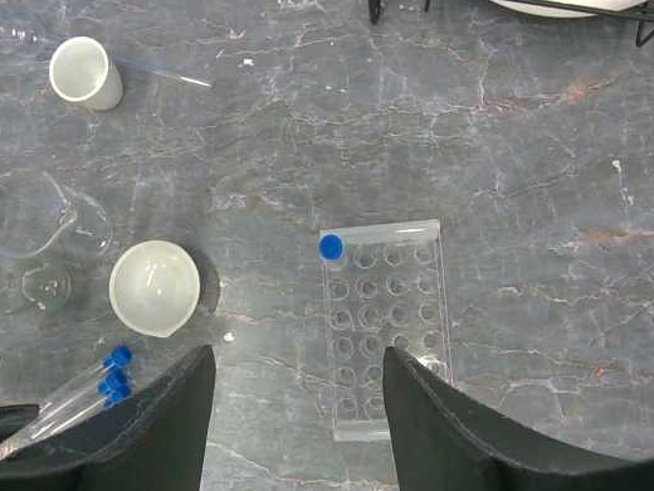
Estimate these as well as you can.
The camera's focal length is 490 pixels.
The real-world width of the small white cup located at (86, 71) is close to 46 millimeters.
The small white cup located at (86, 71) appears at a camera distance of 353 millimeters.
